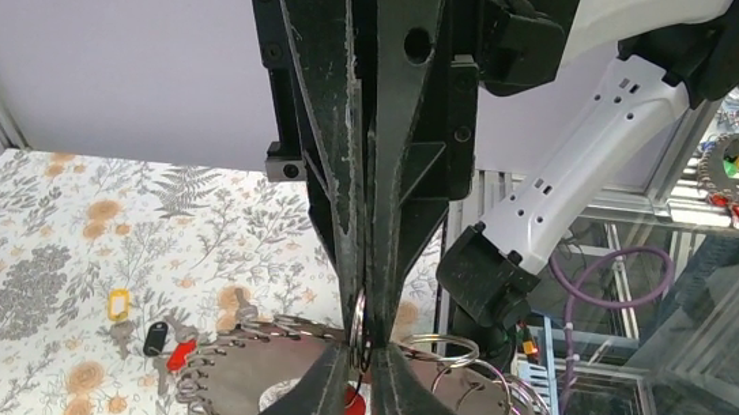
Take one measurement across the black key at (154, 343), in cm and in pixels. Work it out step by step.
Physical size ≈ 4.5 cm
Endpoints: (150, 357), (162, 321)
Size in pixels = √((162 − 150)² + (357 − 321)²) = 38 px
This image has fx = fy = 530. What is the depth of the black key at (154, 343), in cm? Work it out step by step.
Distance from the camera = focal length × physical size / size in pixels = 530 × 4.5 / 38 = 62.8 cm
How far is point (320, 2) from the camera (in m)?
0.143
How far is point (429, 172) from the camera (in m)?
0.186
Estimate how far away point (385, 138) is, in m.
0.140
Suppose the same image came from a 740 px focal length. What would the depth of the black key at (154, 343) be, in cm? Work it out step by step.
Distance from the camera = focal length × physical size / size in pixels = 740 × 4.5 / 38 = 87.6 cm
